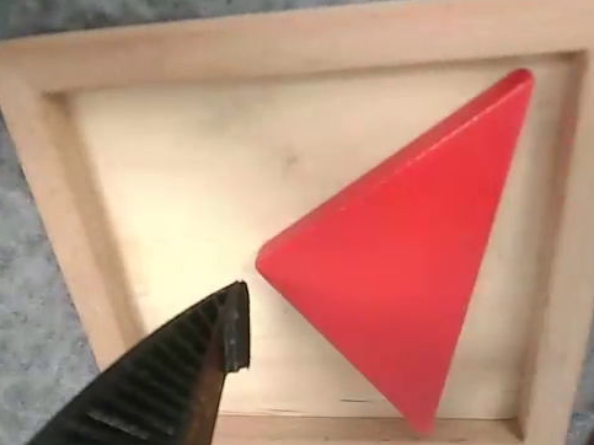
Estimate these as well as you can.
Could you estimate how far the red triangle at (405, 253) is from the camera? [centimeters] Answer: 13.7cm
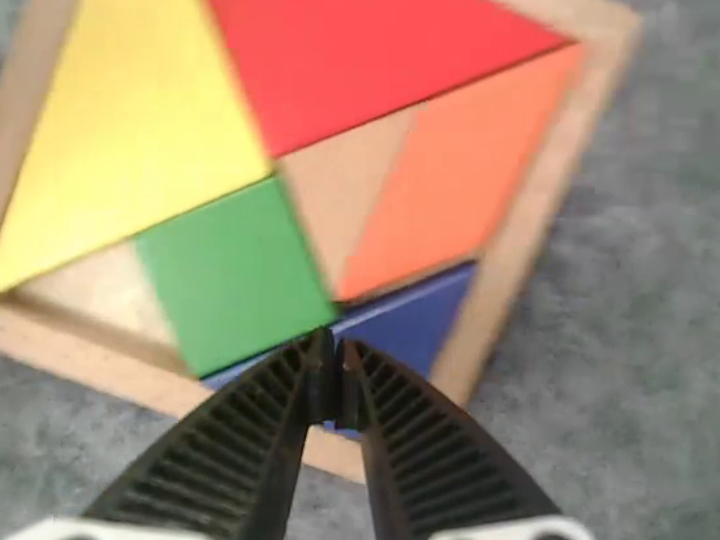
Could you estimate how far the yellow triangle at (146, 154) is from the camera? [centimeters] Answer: 12.9cm
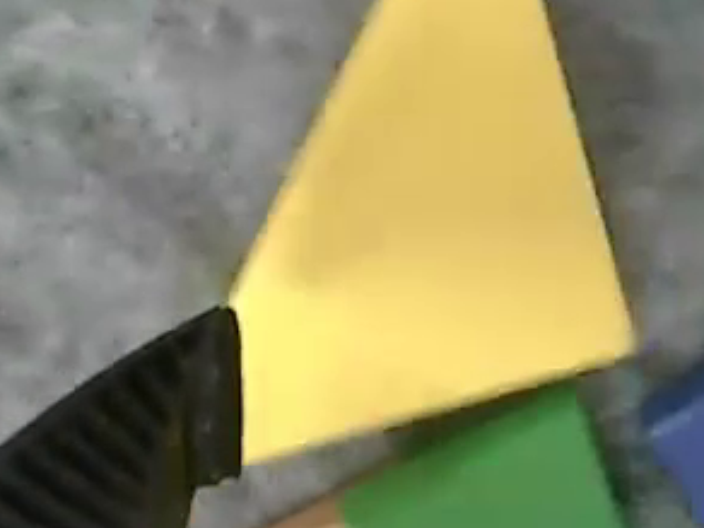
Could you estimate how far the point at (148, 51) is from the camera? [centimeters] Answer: 13.0cm
